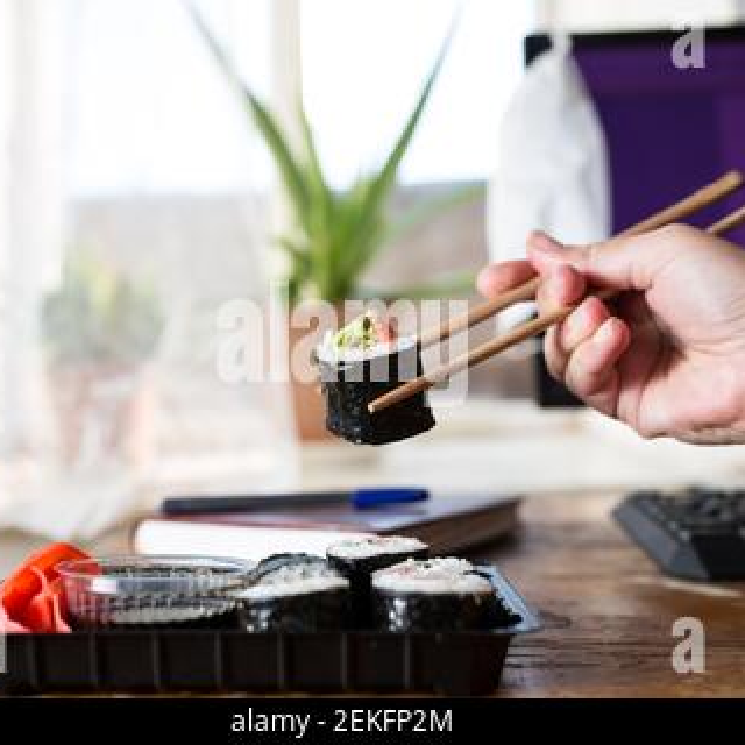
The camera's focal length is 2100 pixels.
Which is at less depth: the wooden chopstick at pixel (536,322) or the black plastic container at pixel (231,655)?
The black plastic container.
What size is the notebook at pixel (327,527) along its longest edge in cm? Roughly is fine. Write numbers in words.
Sixteen centimetres.
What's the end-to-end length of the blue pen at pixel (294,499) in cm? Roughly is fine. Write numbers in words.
Twelve centimetres.
